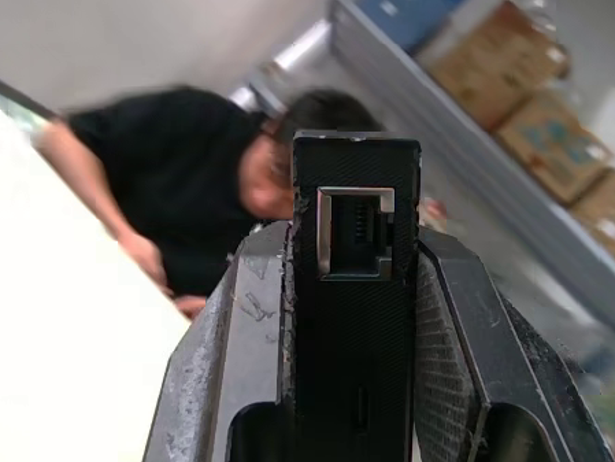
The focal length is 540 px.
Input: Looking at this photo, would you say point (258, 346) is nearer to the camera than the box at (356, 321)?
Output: Yep.
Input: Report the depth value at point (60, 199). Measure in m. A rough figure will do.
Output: Around 0.64 m.
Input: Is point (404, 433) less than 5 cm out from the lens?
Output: Nope.
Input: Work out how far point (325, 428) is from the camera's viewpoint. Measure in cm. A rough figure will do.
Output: Around 9 cm.
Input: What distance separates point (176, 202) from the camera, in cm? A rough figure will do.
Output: Around 95 cm.
